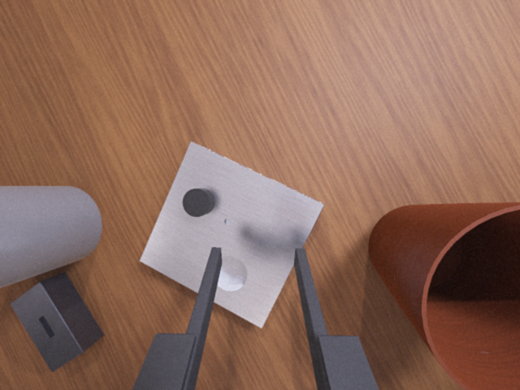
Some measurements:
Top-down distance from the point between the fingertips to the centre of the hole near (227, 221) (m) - 0.035 metres
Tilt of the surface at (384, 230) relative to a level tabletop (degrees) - 84 deg
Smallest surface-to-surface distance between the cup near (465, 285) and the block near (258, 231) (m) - 0.047 metres
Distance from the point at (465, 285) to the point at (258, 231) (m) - 0.165 metres
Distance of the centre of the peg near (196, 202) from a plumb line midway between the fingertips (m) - 0.063 metres
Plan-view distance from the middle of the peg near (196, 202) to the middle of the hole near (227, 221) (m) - 0.028 metres
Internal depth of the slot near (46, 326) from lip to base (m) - 0.004 metres
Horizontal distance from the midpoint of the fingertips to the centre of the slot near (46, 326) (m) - 0.230 metres
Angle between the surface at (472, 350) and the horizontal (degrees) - 85 deg
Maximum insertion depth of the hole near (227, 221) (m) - 0.004 metres
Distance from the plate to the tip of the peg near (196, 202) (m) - 0.013 metres
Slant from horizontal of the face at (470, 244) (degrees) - 84 deg
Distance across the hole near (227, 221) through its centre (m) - 0.005 metres
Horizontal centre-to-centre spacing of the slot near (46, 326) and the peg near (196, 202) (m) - 0.200 metres
